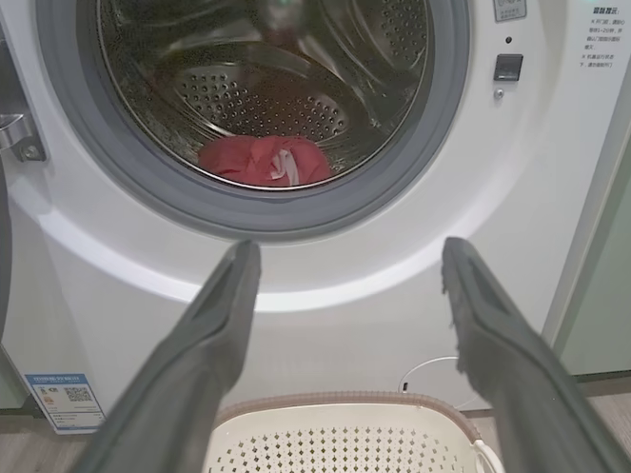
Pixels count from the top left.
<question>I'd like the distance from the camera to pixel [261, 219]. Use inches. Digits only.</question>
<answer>18.2</answer>
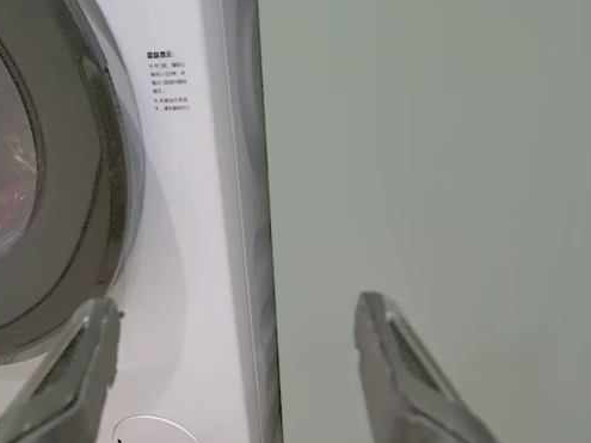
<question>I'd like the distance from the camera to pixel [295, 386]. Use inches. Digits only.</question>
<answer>23.7</answer>
